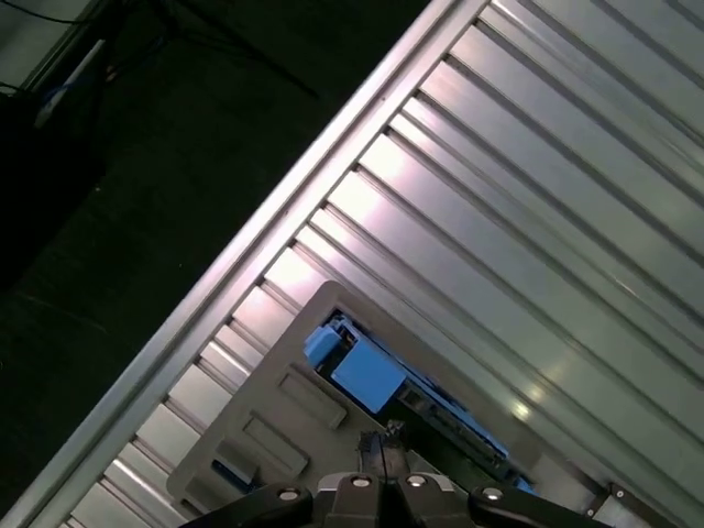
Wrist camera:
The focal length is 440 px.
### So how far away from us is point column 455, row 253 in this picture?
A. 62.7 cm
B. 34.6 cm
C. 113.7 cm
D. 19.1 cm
B.

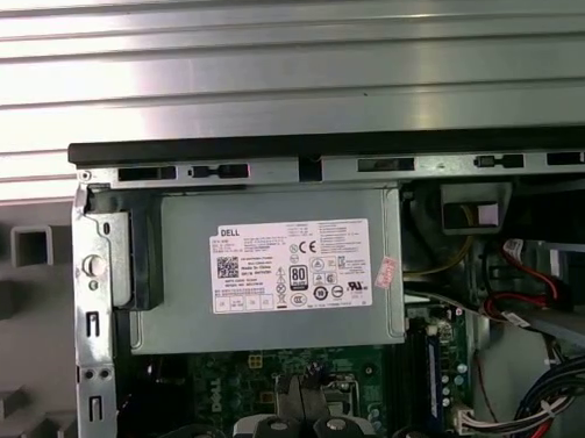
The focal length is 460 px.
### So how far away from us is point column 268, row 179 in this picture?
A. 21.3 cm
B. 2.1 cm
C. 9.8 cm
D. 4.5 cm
A.

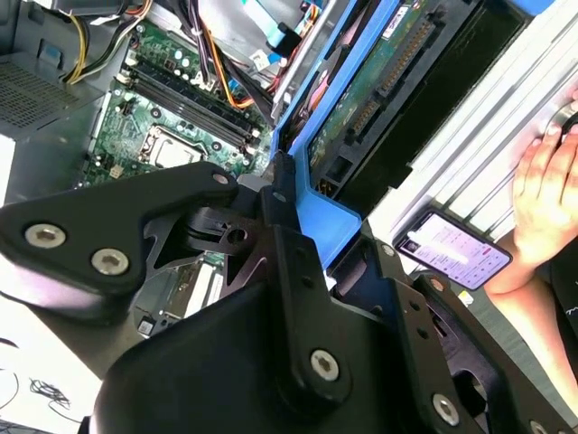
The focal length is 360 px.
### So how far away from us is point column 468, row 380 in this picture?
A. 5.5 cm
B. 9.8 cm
B.

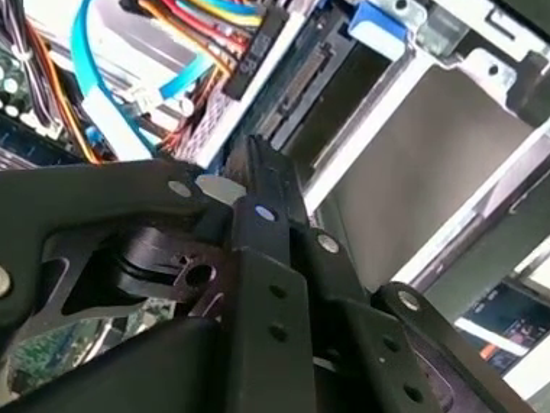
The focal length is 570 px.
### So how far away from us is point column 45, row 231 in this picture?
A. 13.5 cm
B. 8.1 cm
B.

